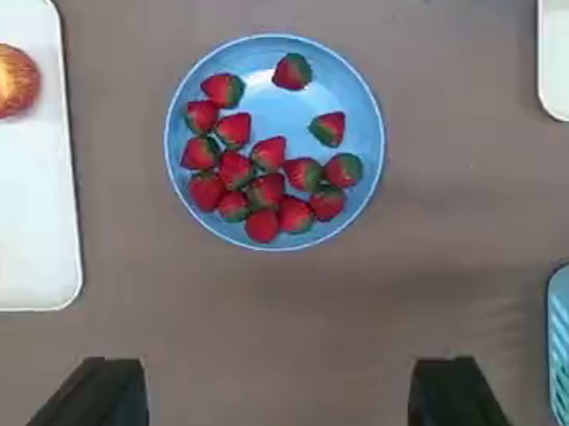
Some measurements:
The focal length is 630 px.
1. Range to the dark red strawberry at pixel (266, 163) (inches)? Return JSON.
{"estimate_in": 22.0}
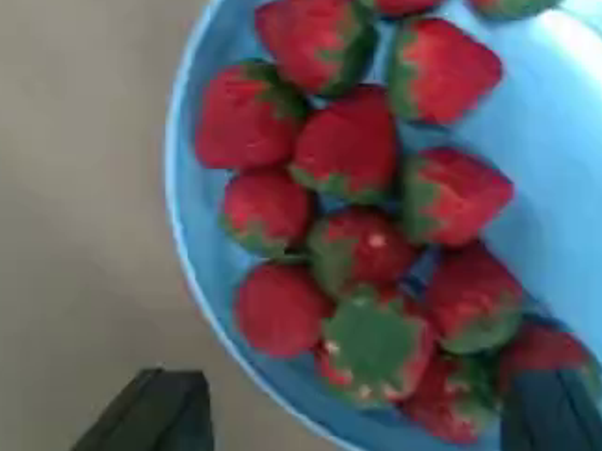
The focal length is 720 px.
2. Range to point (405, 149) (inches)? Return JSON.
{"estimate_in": 8.8}
